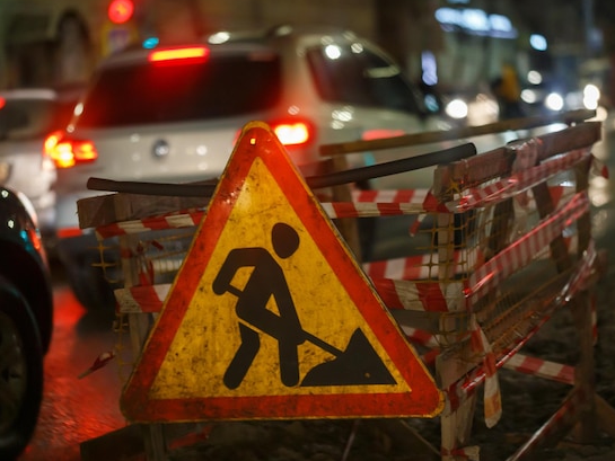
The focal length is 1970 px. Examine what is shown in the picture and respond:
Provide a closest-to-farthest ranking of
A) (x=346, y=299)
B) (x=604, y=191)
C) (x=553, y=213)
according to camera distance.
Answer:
(x=346, y=299) → (x=553, y=213) → (x=604, y=191)

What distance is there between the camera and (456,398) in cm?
603

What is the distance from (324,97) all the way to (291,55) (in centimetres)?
37

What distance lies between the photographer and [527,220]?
7945 millimetres

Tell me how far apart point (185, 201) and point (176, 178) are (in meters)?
5.73

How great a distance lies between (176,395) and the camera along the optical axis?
612cm

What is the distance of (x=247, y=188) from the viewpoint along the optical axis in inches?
234

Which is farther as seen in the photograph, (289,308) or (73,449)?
(73,449)

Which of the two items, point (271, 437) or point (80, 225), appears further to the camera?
point (271, 437)

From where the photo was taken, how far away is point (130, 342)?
6883 mm

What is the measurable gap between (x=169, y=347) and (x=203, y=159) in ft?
22.4

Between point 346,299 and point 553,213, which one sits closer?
point 346,299

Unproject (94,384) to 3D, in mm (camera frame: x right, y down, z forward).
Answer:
(-1141, 827, 10556)

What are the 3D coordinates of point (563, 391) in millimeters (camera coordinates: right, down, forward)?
(1238, 780, 9553)

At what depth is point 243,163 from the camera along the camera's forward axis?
19.5 feet

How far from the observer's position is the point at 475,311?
6607 mm

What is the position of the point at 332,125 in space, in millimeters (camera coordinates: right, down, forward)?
(168, -711, 13372)

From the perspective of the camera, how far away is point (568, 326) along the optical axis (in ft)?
38.6

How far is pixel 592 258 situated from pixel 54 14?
39.1 meters

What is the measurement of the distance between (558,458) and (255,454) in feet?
4.11

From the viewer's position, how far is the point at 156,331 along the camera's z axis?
610 centimetres

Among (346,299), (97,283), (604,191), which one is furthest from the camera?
(604,191)

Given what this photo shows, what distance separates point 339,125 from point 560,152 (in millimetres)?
5808
